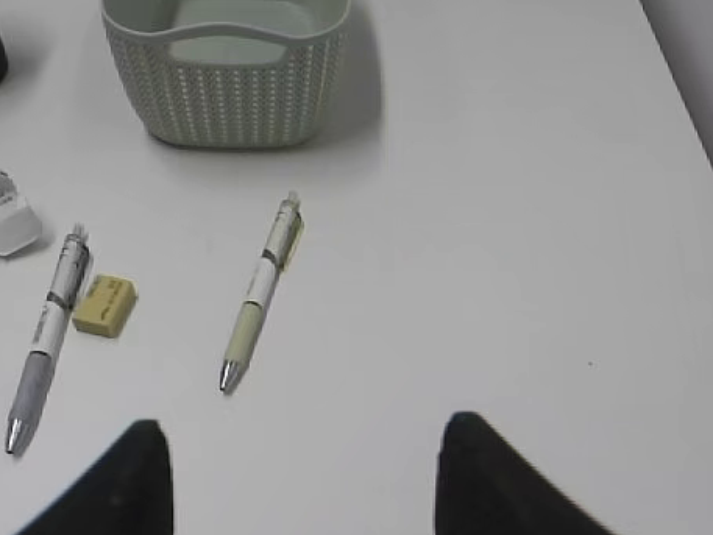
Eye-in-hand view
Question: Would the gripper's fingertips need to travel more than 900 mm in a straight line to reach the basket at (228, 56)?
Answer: Nope

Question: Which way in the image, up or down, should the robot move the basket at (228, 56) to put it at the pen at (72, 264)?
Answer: Down

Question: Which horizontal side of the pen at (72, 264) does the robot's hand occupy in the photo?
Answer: Right

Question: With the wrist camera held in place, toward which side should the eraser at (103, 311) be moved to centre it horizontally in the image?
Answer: Right

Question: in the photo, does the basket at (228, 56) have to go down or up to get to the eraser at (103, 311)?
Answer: Down

